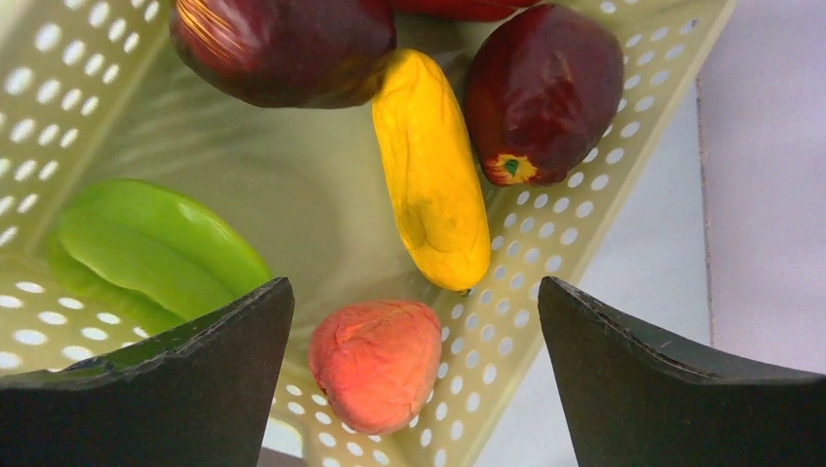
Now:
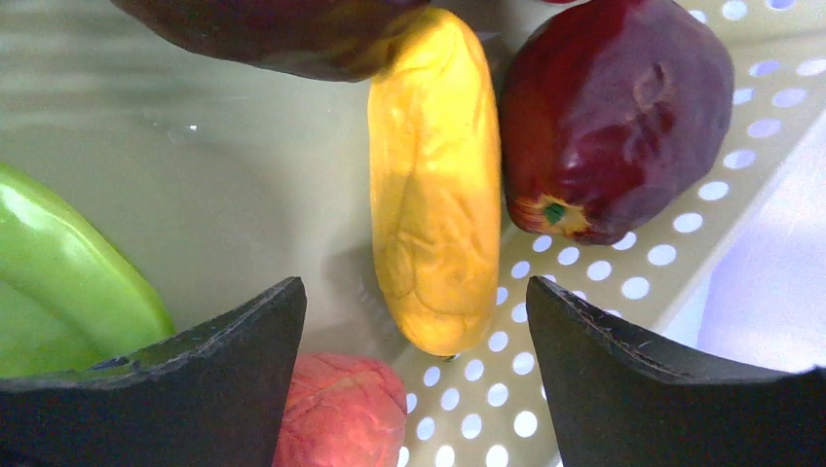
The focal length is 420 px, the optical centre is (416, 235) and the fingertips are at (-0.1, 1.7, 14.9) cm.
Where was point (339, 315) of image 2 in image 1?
[383, 272]
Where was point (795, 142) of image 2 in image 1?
[680, 83]
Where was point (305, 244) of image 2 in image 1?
[349, 221]
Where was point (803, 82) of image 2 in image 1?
[683, 39]
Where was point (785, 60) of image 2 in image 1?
[672, 25]
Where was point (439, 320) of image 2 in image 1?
[448, 258]
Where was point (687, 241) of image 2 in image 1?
[615, 168]
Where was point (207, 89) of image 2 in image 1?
[272, 128]
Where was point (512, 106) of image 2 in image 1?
[470, 99]
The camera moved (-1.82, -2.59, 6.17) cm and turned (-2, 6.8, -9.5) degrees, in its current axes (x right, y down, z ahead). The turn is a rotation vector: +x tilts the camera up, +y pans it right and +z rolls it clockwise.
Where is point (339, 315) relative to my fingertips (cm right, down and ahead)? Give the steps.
In image 1: (383, 272)
Lens distortion: small
With the camera's turn undone = (383, 272) rotated by (2, -6.8, 9.5) degrees = (328, 248)
Parallax in y = 248 - 315 = -67 px
Pixels from centre = 248 - 235 = 13 px
Depth = (focal length · move down - pixels from centre · move ahead) / parallax = (420 · (-2.59) - 13 · 6.17) / (-67) = (-1087.8 - 80.21) / (-67) = -1168.01 / (-67) = 17.4 cm
Right of the camera = (x - centre x) · depth / focal length = (339 - 416) · 17.4 / 420 = -3.2 cm
Down from the camera = (y - centre y) · depth / focal length = (315 - 235) · 17.4 / 420 = 3.3 cm
Offset = (right, down, depth) - fingertips = (-3.2, 3.3, 17.4) - (-0.1, 1.7, 14.9) = (-3.1, 1.6, 2.5) cm
Between the fingers? no
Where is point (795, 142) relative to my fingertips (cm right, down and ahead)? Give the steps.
In image 1: (680, 83)
Lens distortion: small
With the camera's turn undone = (680, 83) rotated by (2, -6.8, 9.5) degrees = (638, 116)
Parallax in x = 638 - 795 = -157 px
Pixels from centre = 638 - 416 = 222 px
Depth = (focal length · move right - pixels from centre · move ahead) / parallax = (420 · (-1.82) - 222 · 6.17) / (-157) = (-764.4 - 1369.74) / (-157) = -2134.14 / (-157) = 13.6 cm
Right of the camera = (x - centre x) · depth / focal length = (795 - 416) · 13.6 / 420 = 12.3 cm
Down from the camera = (y - centre y) · depth / focal length = (142 - 235) · 13.6 / 420 = -3.0 cm
Offset = (right, down, depth) - fingertips = (12.3, -3.0, 13.6) - (-0.1, 1.7, 14.9) = (12.4, -4.7, -1.3) cm
Between the fingers? no
